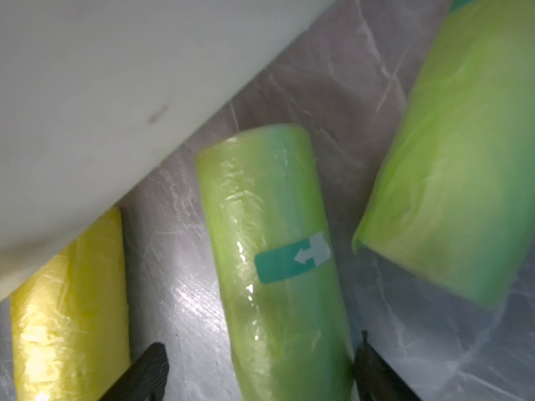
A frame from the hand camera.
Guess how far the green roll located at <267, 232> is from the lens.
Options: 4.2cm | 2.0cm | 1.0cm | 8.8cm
8.8cm
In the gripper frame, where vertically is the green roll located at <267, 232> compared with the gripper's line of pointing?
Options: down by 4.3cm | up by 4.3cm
up by 4.3cm
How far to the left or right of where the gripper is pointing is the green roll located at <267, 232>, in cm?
right by 0.2cm
